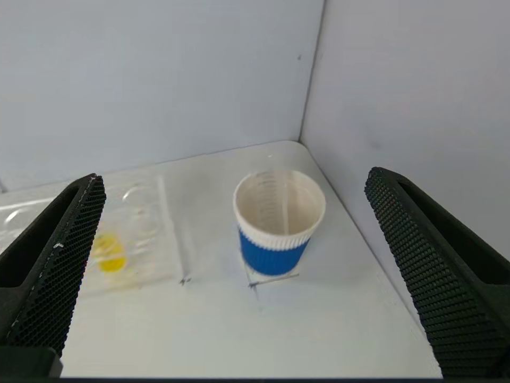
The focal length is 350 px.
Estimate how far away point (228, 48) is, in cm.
36.9
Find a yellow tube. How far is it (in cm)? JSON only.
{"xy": [111, 256], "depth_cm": 31.8}
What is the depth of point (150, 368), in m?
0.297
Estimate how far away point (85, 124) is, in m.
0.397
